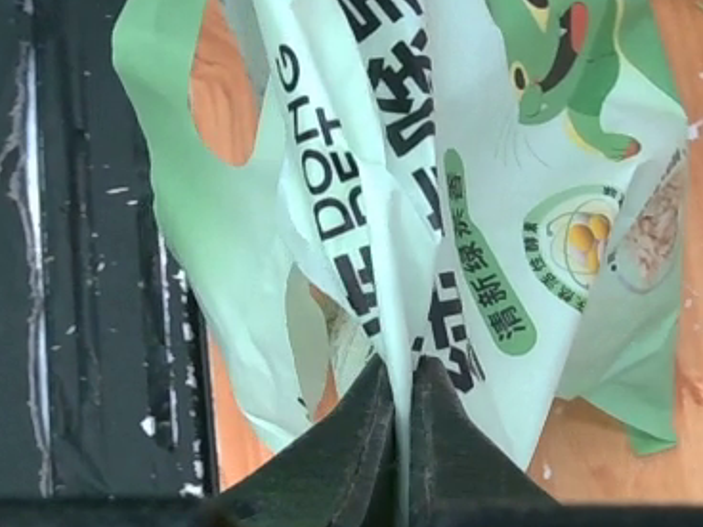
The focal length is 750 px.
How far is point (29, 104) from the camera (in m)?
0.331
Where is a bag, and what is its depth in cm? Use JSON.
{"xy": [467, 168], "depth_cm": 18.9}
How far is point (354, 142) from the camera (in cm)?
12.7
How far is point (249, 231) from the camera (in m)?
0.190
